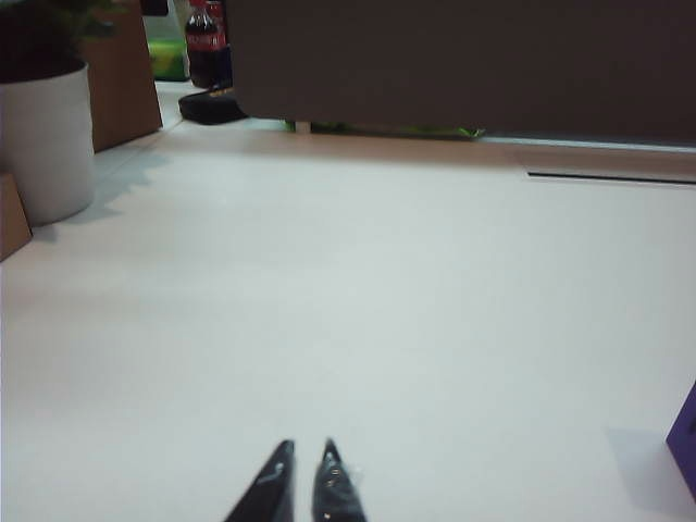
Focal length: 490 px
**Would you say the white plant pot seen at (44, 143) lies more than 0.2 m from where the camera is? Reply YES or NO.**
YES.

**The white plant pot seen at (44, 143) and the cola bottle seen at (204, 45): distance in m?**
0.576 m.

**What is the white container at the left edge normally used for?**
It is a pot normally used for growing a plant in.

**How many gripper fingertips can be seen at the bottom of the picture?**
Two gripper fingertips can be seen.

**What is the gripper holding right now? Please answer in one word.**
Nothing

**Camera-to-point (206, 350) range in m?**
0.338 m.

